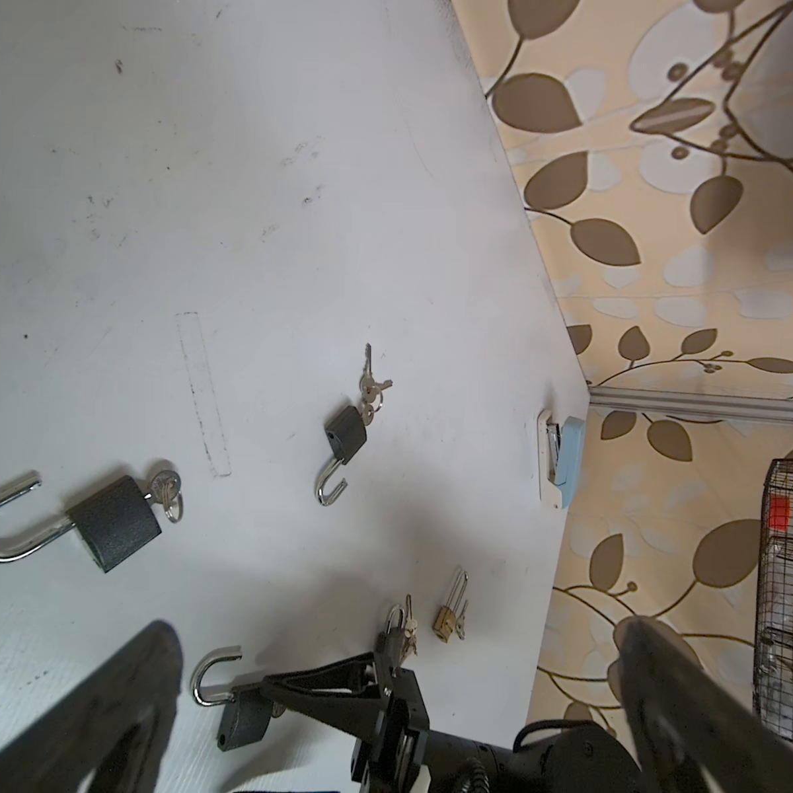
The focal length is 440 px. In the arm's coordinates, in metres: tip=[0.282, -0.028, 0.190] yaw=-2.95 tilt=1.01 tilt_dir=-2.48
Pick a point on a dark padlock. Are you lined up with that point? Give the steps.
Dark padlock: at (114, 519)
Spot straight below the gripper: (65, 504)
Error right in the image ≈ 0.017 m
Error up in the image ≈ -0.008 m
Image right, in the arm's axes = (cos(yaw), sin(yaw)) = (cos(-2.95), sin(-2.95)) = (-0.982, -0.190)
Image up, in the arm's axes = (-sin(yaw), cos(yaw)) = (0.190, -0.982)
Move = error right * image right + error up * image up = 0.017 * (-0.982, -0.190) + (-0.008) * (0.190, -0.982) = (-0.018, 0.005) m
New position = tip + move = (0.282, -0.028) + (-0.018, 0.005) = (0.264, -0.023) m
Length of the move = sqrt((-0.018)^2 + 0.005^2) = 0.019 m
Lined up (within 0.02 m)? 0.019 < 0.02, so yes
